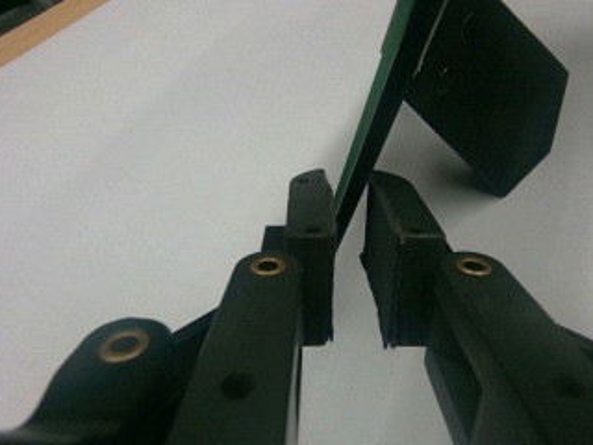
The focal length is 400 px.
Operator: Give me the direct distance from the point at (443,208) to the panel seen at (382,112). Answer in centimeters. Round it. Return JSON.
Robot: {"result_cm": 13}
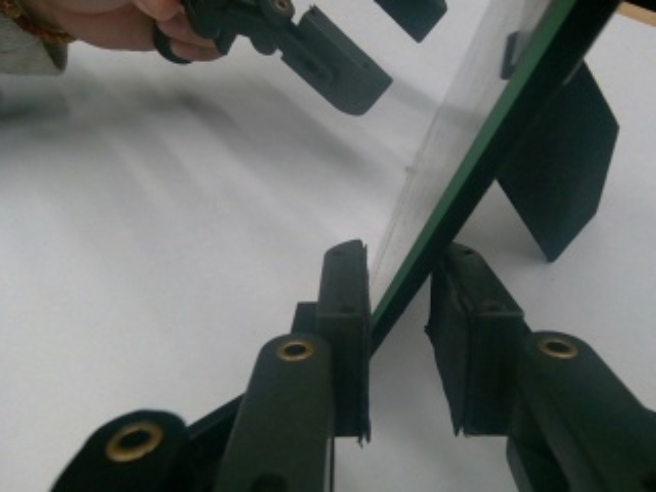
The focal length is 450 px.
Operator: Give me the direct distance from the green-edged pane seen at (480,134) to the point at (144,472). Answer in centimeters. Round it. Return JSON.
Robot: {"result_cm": 6}
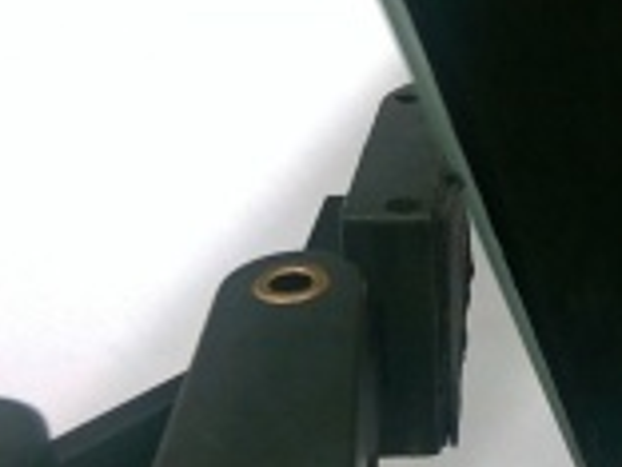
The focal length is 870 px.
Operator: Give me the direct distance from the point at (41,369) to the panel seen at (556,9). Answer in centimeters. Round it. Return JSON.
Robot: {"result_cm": 14}
